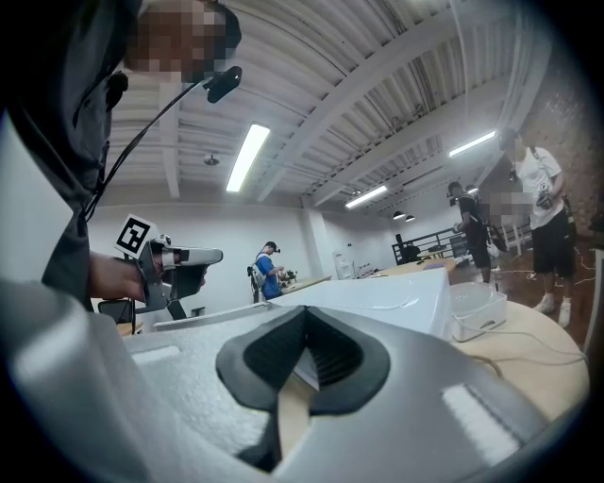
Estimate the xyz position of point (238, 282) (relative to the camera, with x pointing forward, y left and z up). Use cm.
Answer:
(251.2, 129.4, -83.1)

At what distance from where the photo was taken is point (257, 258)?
2.18 m

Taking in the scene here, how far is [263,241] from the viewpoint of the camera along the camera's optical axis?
304.3 centimetres

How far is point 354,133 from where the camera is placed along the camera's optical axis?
79.11 inches

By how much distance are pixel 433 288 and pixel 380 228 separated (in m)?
5.91

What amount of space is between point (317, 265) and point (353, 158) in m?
2.67

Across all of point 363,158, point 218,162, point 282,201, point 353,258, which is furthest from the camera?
point 353,258

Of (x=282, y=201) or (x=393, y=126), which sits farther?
(x=282, y=201)

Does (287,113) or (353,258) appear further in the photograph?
(353,258)

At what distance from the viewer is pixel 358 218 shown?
5.23m

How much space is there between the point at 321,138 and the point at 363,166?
1149 mm

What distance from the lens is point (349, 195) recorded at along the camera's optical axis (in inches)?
179.37

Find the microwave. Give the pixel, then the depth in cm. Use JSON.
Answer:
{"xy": [377, 296], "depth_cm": 27.6}

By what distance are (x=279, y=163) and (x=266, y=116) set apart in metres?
0.75

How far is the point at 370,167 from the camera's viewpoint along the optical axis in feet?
8.40

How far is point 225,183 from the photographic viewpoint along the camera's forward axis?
8.495 ft

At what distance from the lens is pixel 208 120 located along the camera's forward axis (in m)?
1.24

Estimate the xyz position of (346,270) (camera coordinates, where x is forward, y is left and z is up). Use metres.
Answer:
(3.994, -1.184, -0.904)
